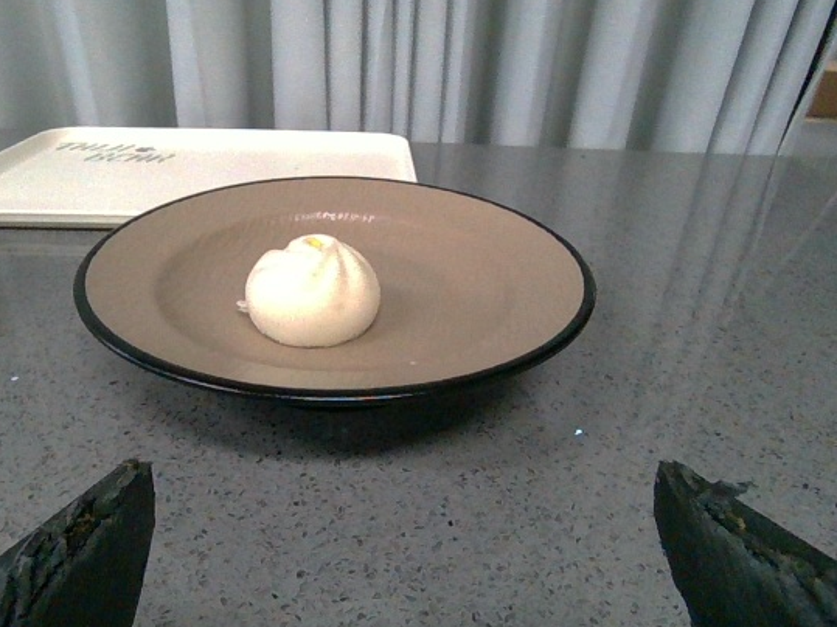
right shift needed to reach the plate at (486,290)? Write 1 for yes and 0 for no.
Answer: 1
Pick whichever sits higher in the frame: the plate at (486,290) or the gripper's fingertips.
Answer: the plate at (486,290)
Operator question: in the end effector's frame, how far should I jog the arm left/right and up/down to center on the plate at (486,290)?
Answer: 62 mm to the right, 59 mm down
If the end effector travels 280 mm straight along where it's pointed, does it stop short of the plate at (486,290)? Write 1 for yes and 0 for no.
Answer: 0
